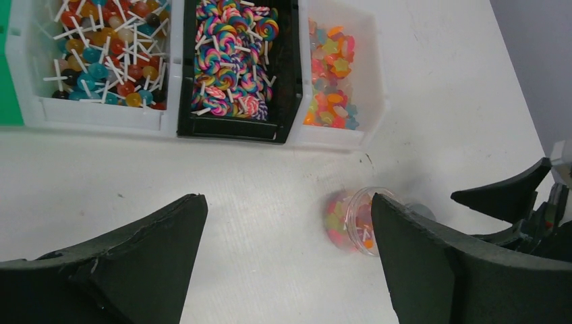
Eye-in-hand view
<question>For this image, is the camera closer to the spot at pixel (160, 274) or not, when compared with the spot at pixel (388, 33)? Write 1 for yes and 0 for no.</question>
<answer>1</answer>
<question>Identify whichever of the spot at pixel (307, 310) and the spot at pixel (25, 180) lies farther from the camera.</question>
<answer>spot at pixel (307, 310)</answer>
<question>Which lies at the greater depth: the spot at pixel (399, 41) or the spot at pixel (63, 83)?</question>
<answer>spot at pixel (399, 41)</answer>
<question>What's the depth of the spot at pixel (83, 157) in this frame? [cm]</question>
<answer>28.7</answer>
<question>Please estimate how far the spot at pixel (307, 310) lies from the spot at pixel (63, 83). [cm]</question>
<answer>35.4</answer>
